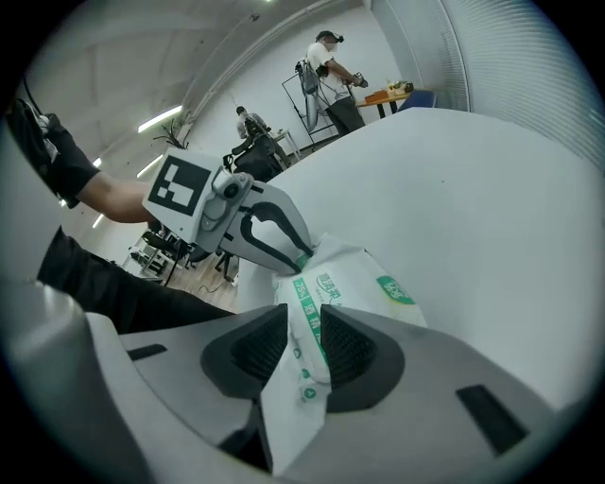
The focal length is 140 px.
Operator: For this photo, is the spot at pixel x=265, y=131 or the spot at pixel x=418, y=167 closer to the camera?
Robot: spot at pixel x=418, y=167
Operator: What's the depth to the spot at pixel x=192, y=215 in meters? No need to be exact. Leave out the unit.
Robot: 0.12
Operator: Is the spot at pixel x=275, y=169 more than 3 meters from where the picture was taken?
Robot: no
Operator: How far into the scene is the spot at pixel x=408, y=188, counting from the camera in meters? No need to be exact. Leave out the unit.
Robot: 0.21
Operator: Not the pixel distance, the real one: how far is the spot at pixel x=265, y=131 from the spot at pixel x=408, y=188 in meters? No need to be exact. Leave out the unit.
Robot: 2.70
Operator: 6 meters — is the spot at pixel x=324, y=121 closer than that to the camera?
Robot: yes
